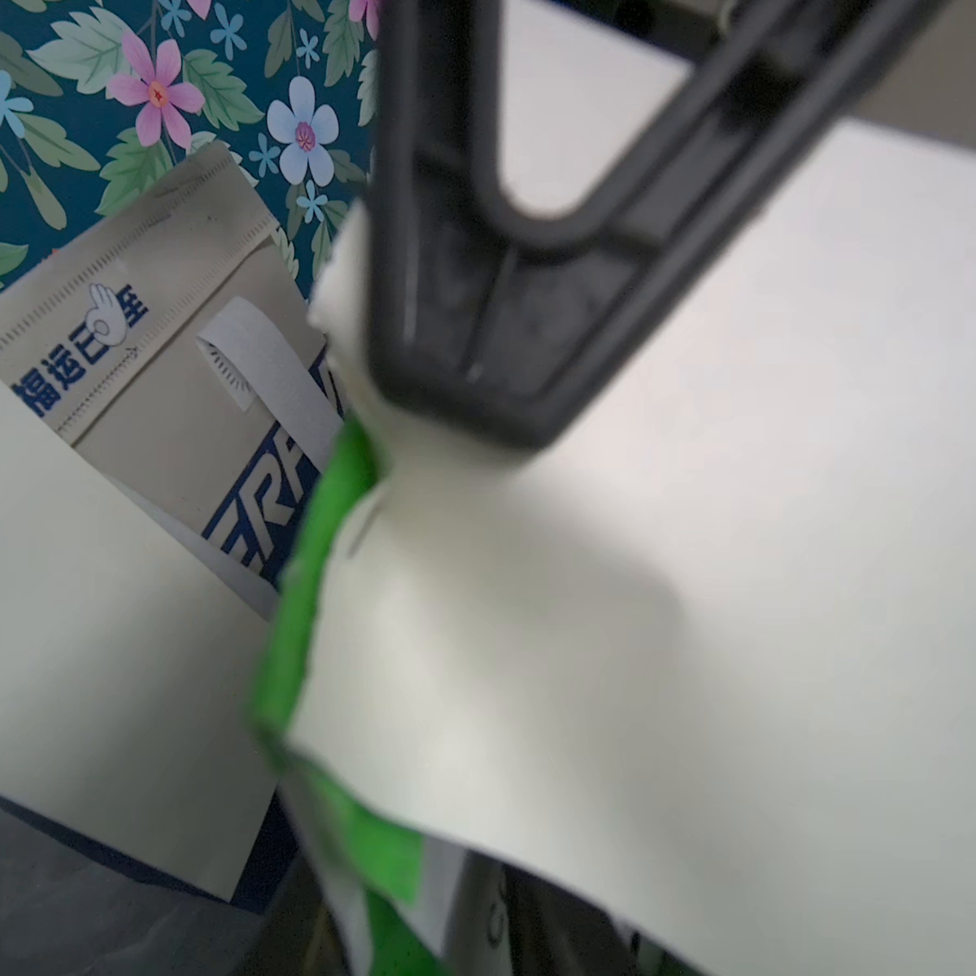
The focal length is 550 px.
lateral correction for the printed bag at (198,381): left
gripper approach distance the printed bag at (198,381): 13.9 cm
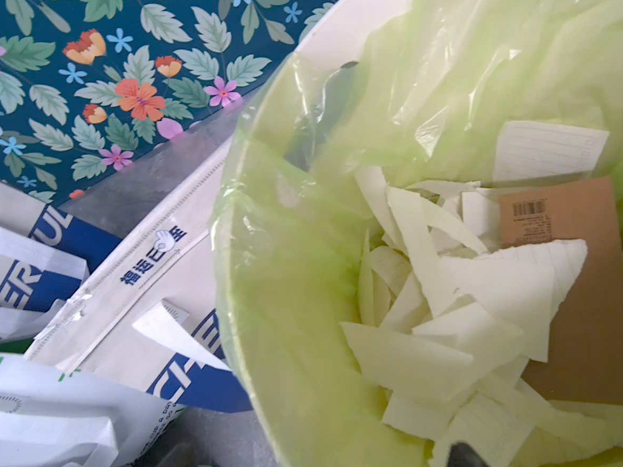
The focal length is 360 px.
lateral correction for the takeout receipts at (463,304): right
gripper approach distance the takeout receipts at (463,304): 15.8 cm
